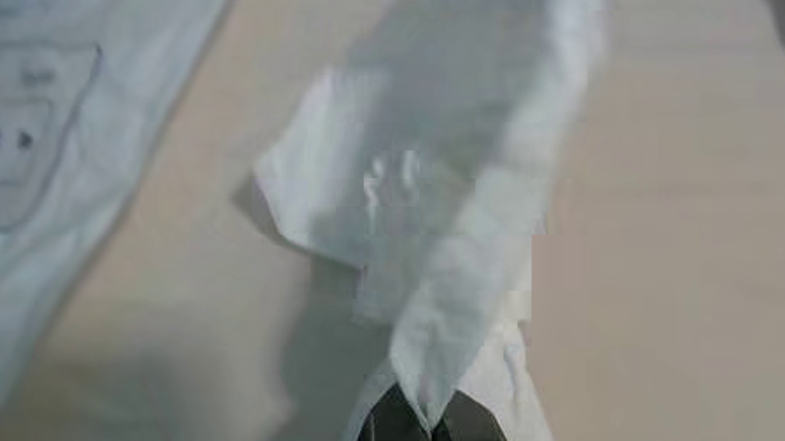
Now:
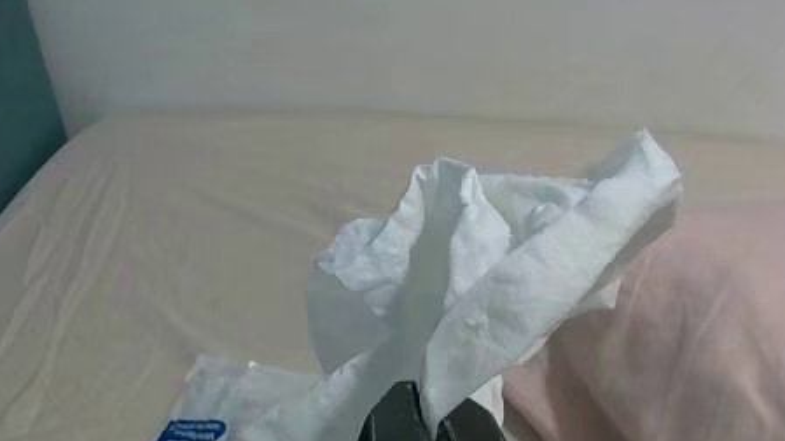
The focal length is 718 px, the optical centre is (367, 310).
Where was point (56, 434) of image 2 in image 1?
out of view
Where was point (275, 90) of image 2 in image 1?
out of view
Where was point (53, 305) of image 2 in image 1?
out of view
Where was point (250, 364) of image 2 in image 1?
out of view
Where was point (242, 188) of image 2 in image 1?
out of view
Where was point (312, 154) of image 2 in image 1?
out of view
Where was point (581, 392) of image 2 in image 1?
out of view
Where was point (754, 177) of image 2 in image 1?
out of view
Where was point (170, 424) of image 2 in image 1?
out of view
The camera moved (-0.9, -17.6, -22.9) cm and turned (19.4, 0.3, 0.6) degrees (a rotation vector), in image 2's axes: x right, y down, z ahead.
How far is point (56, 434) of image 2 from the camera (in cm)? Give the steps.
In image 1: out of view, so can't triangulate
Estimated depth ≈ 54.5 cm
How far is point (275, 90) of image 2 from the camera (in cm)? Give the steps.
In image 1: out of view, so can't triangulate
Estimated depth ≈ 87.8 cm
